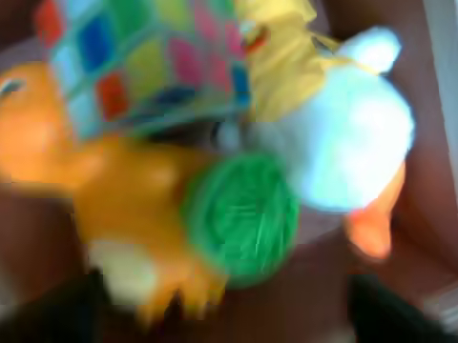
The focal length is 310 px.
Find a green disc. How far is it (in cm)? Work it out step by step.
Pixel: (239, 218)
Endpoints: (204, 254), (286, 180)
Apparent span = sqrt((286 - 204)**2 + (254 - 180)**2) = 110 px
Actual span ~ 5.0 cm
Distance from the camera = focal length * actual span / apparent span = 310 * 5.0 / 110 = 14.1 cm
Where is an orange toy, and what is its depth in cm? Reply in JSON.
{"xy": [83, 181], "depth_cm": 14.2}
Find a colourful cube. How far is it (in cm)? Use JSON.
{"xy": [149, 57], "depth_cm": 10.2}
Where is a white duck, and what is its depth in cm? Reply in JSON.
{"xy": [339, 151], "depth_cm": 13.1}
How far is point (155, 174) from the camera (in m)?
0.143
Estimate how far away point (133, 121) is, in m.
0.114
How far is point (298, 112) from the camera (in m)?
0.138
